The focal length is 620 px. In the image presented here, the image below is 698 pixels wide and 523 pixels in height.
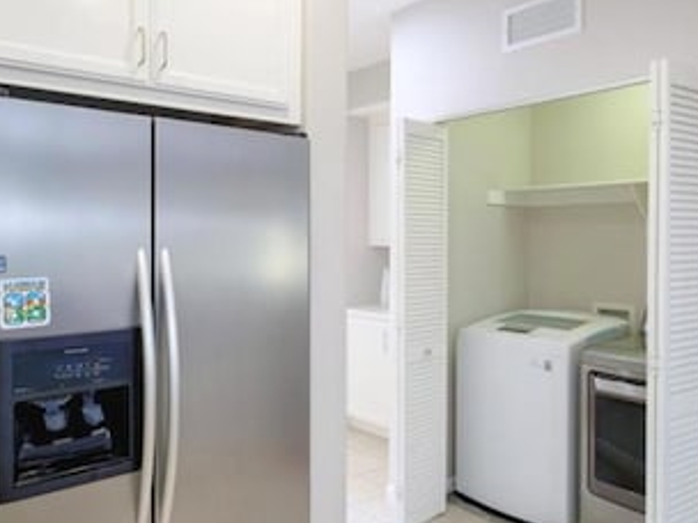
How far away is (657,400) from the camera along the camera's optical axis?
2130 mm

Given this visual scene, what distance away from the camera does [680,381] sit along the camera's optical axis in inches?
85.7

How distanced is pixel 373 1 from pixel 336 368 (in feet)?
7.54

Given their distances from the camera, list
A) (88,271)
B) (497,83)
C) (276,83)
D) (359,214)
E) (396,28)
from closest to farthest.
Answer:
1. (88,271)
2. (276,83)
3. (497,83)
4. (396,28)
5. (359,214)

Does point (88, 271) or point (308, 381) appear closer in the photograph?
point (88, 271)

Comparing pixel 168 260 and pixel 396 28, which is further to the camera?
pixel 396 28

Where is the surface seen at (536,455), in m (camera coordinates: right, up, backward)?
(0.93, -0.96, -3.13)

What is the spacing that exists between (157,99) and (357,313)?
3.27 m

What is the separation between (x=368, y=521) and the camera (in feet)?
11.0

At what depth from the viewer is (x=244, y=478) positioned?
185 centimetres

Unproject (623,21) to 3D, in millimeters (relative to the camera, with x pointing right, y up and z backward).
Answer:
(1136, 997, -2504)

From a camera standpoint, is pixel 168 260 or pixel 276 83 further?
pixel 276 83

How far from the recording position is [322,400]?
2.11 metres

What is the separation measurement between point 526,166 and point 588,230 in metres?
0.60

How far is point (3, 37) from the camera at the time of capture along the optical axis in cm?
148

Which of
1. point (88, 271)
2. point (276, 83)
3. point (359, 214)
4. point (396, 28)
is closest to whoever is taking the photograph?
point (88, 271)

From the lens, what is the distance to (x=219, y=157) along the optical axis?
5.72 ft

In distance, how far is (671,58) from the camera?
2353 millimetres

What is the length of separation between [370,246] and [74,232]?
3786 mm

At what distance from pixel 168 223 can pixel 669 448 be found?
181cm

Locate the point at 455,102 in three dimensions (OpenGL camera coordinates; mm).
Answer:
(564, 847, -3223)

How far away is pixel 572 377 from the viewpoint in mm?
3003

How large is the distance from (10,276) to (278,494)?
1006mm
